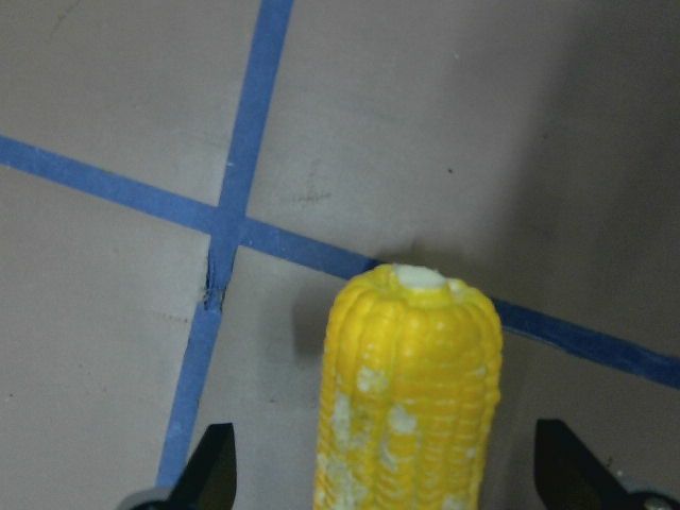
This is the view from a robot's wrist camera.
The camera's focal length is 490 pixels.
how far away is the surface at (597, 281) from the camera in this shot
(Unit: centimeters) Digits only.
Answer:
15.3
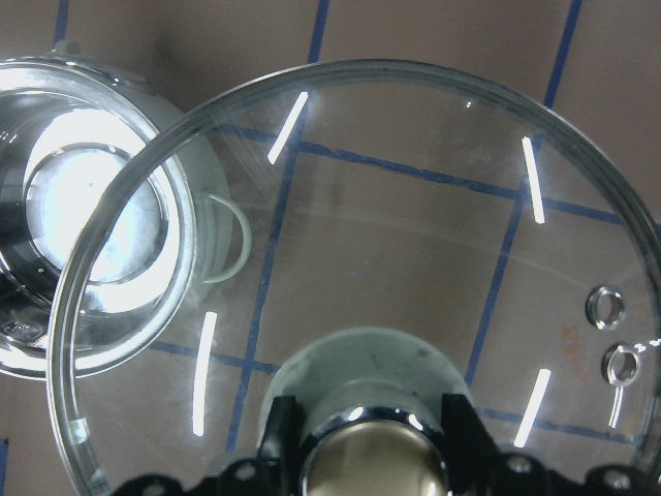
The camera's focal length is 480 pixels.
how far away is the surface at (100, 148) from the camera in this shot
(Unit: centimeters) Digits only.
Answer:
42.8
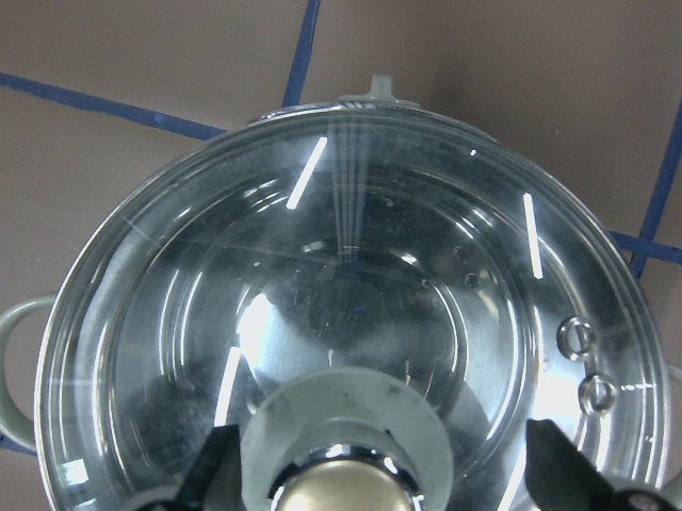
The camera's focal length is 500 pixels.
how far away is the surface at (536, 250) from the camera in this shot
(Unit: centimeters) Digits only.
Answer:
19.4
